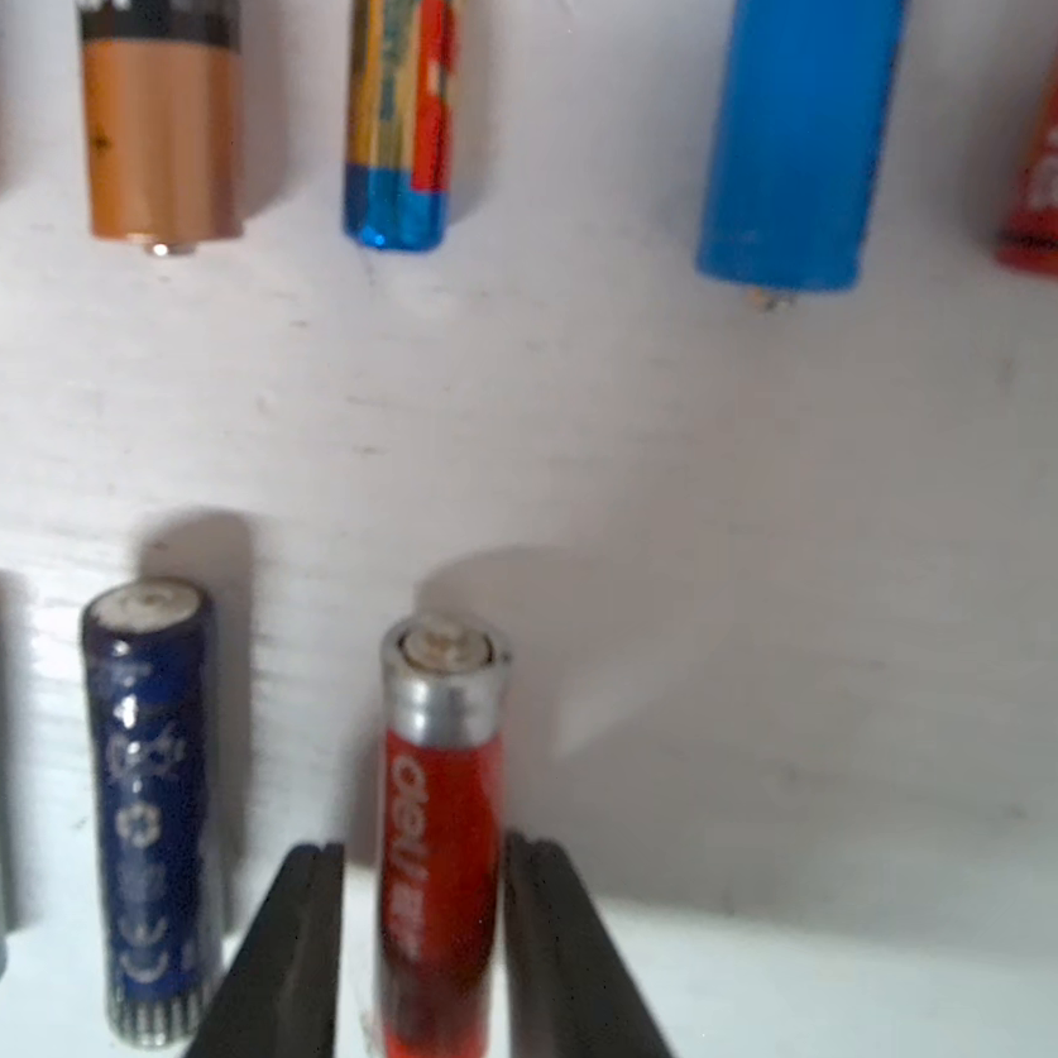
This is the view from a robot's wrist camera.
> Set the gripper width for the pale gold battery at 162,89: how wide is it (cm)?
1.3 centimetres
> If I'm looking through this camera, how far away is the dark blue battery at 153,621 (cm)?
8.5 centimetres
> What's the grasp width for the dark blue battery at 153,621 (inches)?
0.4 inches
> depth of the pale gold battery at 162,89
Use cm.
7.1 centimetres
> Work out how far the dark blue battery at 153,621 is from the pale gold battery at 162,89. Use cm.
4.7 centimetres
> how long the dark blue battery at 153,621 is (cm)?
4.9 centimetres
